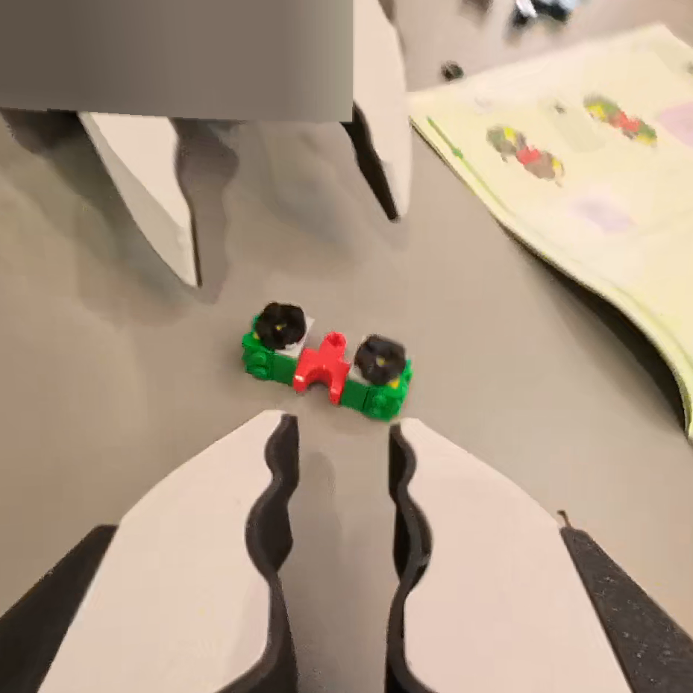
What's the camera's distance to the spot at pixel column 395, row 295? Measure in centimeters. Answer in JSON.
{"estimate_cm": 23.4}
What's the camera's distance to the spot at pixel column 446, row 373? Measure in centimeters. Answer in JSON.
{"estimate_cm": 21.5}
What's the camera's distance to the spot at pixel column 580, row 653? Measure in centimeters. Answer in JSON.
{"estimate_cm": 6.8}
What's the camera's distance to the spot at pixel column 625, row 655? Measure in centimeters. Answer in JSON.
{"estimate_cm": 6.8}
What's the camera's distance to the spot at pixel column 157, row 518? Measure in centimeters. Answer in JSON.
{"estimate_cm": 9.2}
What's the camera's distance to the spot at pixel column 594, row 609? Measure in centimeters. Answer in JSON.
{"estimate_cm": 7.5}
